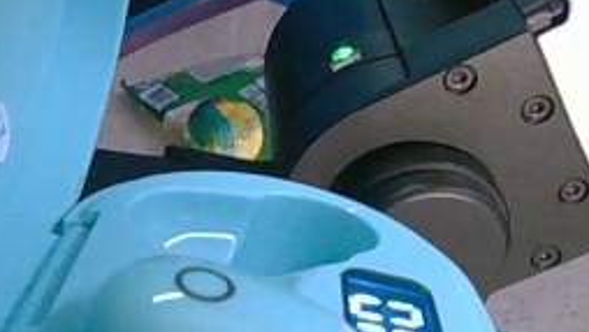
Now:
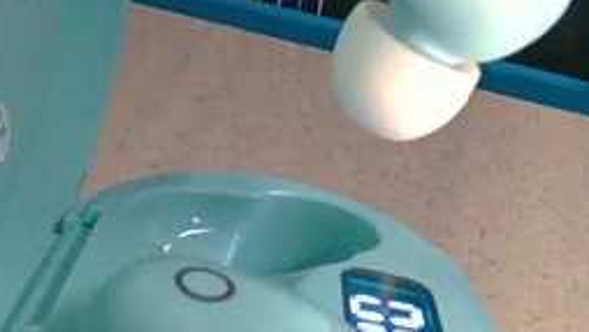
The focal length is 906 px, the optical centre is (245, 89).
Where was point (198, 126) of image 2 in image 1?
hidden
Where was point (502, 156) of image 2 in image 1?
out of view
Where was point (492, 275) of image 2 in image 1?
out of view
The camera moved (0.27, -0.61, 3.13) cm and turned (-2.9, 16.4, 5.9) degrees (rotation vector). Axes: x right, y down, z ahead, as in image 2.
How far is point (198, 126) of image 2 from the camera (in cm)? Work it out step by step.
Same point in image 1: hidden, so can't triangulate
Depth ≈ 61.5 cm
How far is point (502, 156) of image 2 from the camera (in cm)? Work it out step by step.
Same point in image 1: out of view, so can't triangulate
Depth ≈ 61.8 cm
